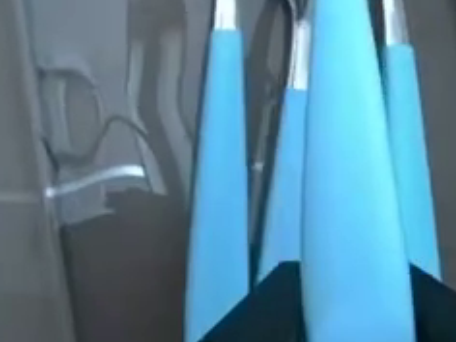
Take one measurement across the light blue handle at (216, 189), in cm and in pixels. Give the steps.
Real size ≈ 1.2 cm
Edge pixels: (193, 189), (245, 191)
Size in the image = √((245 - 193)² + (191 - 189)²) = 52 px
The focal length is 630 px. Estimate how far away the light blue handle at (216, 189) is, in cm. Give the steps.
Depth = focal length × real size / size in the image = 630 × 1.2 / 52 = 14.5 cm
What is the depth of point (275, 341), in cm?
7.4
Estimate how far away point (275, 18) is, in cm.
16.5
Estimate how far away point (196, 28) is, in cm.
16.1
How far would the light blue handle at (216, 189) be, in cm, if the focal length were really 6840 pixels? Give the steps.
Depth = focal length × real size / size in the image = 6840 × 1.2 / 52 = 157.8 cm
